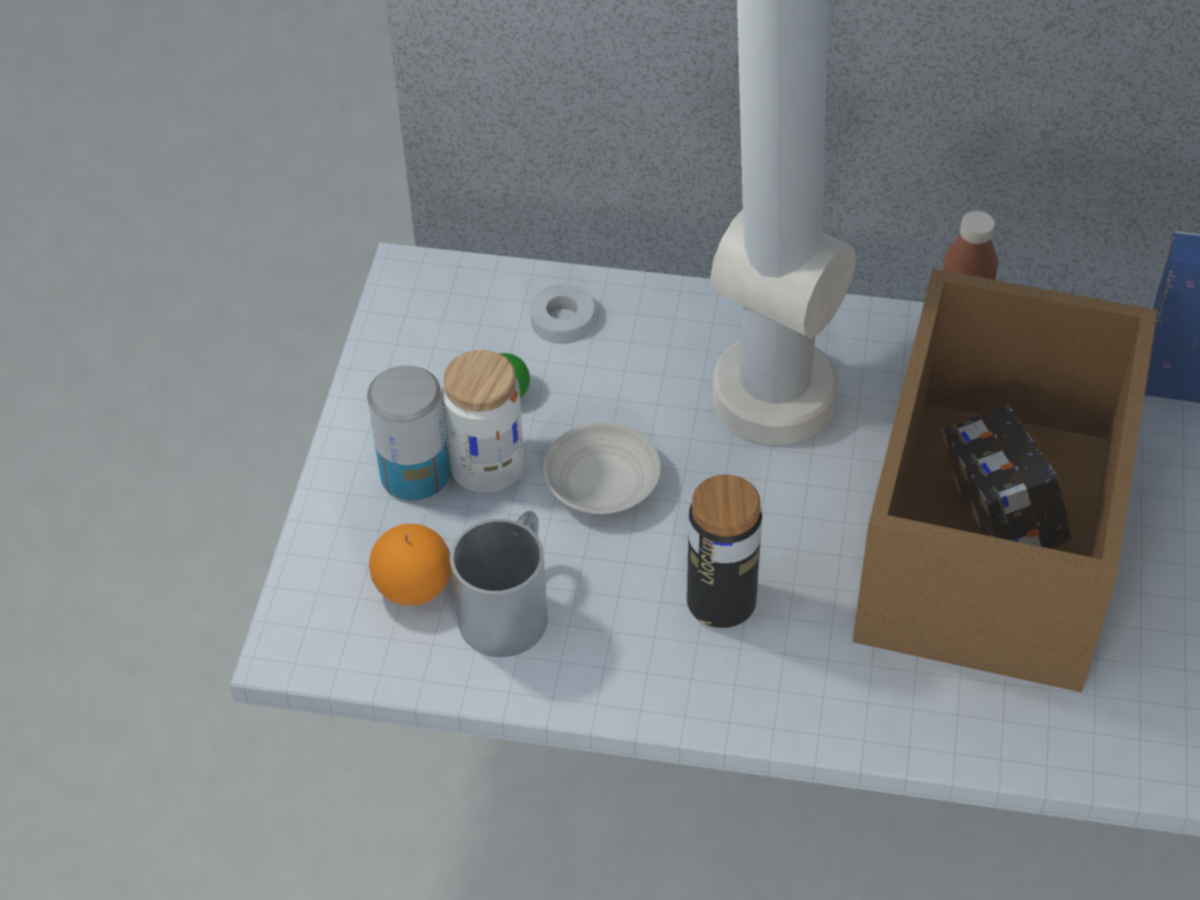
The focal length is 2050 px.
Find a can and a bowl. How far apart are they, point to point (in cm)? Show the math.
Can: pixel (409, 432), depth ≈ 182.6 cm
Bowl: pixel (601, 468), depth ≈ 192.2 cm
Gap in the image plane ≈ 17.4 cm
Depth gap = 192.2 − 182.6 = 9.6 cm
Total distance = √(gap in the image plane² + depth gap²) = √(17.4² + 9.6²) = 19.9 cm
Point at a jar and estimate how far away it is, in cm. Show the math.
Position in the image: (483, 421)
Edges: (445, 424), (520, 418)
Apparent size = √((520 − 445)² + (424 − 418)²) = 75 px
Real size ≈ 6.7 cm
Distance from the camera = focal length × real size / apparent size = 2050 × 6.7 / 75 = 183.1 cm
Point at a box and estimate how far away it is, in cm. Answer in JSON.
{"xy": [1007, 480], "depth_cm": 177.2}
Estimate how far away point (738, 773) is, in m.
2.450
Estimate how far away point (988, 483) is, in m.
1.776
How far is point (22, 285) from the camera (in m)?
2.990
